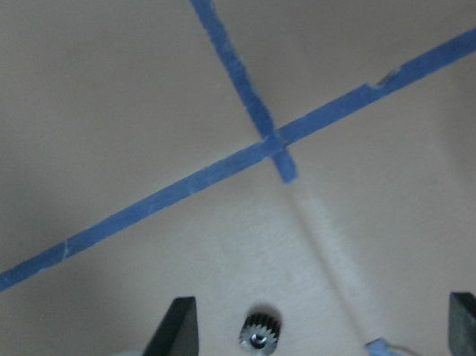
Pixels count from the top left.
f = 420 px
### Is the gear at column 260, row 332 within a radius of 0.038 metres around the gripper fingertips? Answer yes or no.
No.

